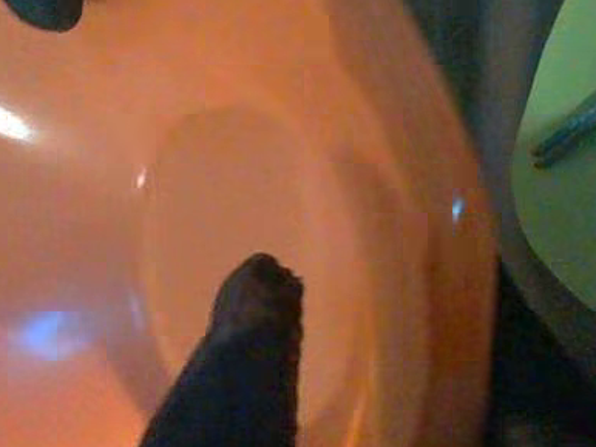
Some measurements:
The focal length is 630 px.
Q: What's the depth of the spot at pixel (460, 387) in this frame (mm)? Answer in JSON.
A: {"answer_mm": 60}
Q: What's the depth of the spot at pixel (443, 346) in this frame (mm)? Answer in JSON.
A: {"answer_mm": 62}
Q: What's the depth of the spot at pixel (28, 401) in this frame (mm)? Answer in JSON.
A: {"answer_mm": 210}
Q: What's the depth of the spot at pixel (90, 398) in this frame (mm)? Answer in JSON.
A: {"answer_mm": 211}
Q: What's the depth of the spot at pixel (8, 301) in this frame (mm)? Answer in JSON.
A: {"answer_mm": 217}
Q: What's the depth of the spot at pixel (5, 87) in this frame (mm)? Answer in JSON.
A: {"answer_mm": 192}
